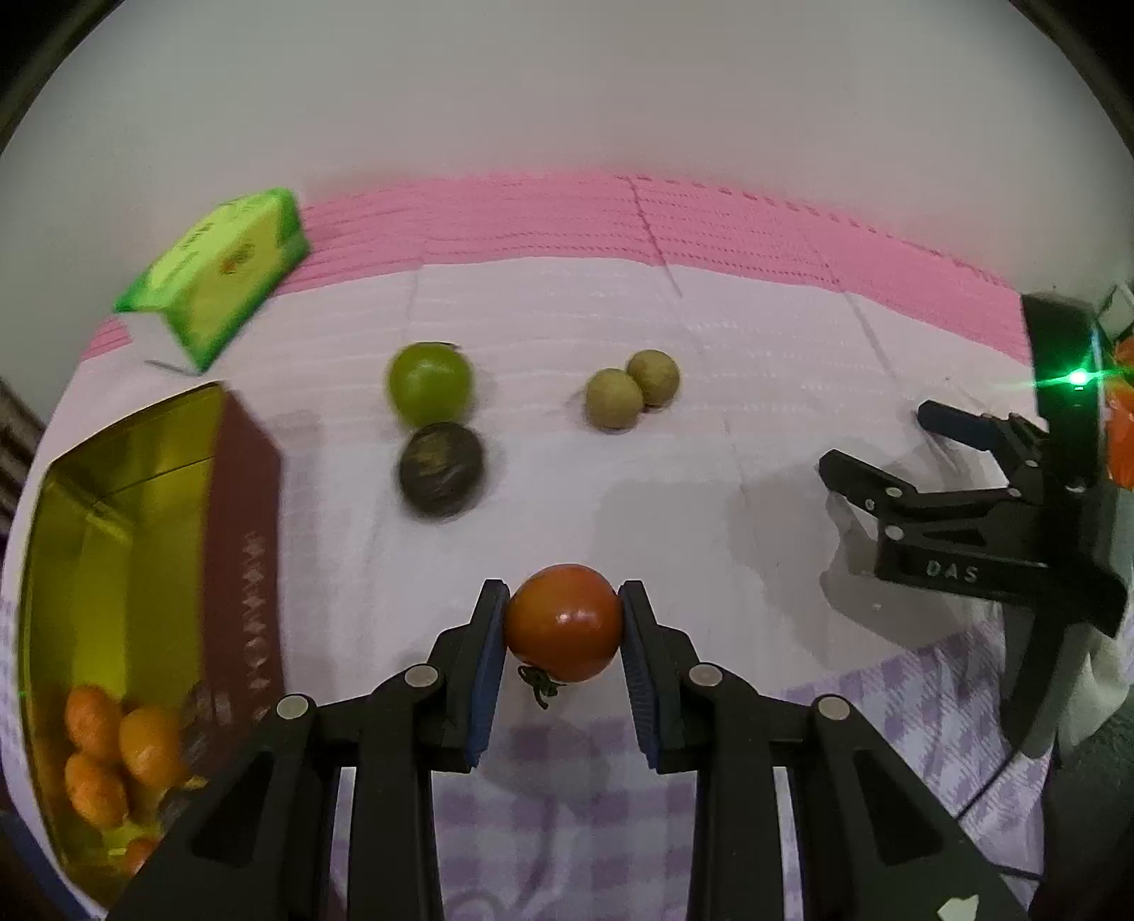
1. Moving straight from the camera at a steady speed, which of the green fruit at 431,375 or the red tomato at 565,615 would be reached sooner?
the red tomato
2. Moving at the same steady speed straight from the camera, which could the gripper reach last, the red tomato at 565,615 or the green fruit at 431,375?
the green fruit
